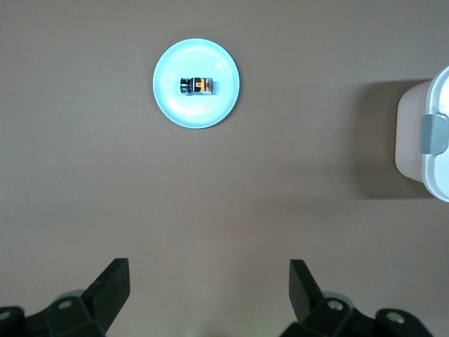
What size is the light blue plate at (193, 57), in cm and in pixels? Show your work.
Real size ≈ 18.6 cm
Opposite edges: (196, 38), (196, 128)
Size in the image = 128 − 38 = 90 px
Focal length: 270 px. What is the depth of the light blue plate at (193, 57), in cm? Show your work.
Distance from the camera = focal length × real size ÷ size in the image = 270 × 18.6 ÷ 90 = 55.8 cm
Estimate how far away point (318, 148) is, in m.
0.605
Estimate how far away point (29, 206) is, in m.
0.651
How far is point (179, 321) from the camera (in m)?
0.678
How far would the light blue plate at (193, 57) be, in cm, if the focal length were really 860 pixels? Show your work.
Distance from the camera = focal length × real size ÷ size in the image = 860 × 18.6 ÷ 90 = 177.7 cm
